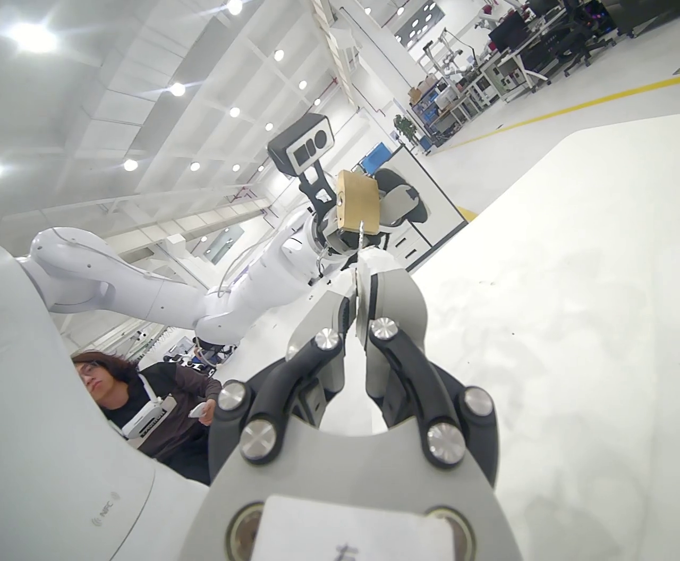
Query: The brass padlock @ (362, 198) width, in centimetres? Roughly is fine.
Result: It measures about 4 centimetres.
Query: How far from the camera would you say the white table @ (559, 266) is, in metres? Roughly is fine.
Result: 0.29 metres from the camera.
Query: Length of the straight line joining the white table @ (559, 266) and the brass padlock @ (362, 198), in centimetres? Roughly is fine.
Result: ~25 centimetres
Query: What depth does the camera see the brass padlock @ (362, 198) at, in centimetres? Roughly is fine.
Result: Close to 25 centimetres.
